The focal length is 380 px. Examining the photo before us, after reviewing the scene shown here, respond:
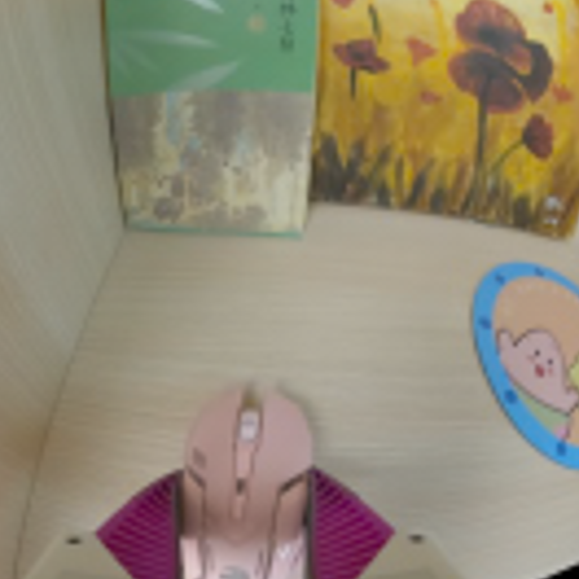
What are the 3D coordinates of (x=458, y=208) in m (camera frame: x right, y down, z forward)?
(0.176, -0.086, 0.364)

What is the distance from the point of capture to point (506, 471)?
205 mm

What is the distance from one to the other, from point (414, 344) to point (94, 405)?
229 millimetres

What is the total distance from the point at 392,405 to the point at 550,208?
31.2cm

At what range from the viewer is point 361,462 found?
21.0 cm

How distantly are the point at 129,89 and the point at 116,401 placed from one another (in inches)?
9.54

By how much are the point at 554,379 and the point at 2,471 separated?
15.63 inches

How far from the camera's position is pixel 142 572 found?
7.1 centimetres

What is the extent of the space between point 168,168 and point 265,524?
279 mm

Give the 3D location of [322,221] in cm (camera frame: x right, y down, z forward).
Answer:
(3.2, -6.4, 35.9)

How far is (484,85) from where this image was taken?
0.28m

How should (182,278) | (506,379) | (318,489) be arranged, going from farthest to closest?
1. (182,278)
2. (506,379)
3. (318,489)

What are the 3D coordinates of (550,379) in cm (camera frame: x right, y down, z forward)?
(21.9, 6.5, 25.3)

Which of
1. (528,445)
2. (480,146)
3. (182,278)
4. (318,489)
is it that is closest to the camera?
(318,489)

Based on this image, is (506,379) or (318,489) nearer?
(318,489)

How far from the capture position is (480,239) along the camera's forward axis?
1.189ft

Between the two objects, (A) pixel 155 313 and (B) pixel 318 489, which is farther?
(A) pixel 155 313

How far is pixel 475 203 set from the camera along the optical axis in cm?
35.9

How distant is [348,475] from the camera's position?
8.05 inches

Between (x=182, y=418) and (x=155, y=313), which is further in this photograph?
(x=155, y=313)

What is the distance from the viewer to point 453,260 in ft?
1.10

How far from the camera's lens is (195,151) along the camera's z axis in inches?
11.61

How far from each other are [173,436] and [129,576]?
0.494 feet
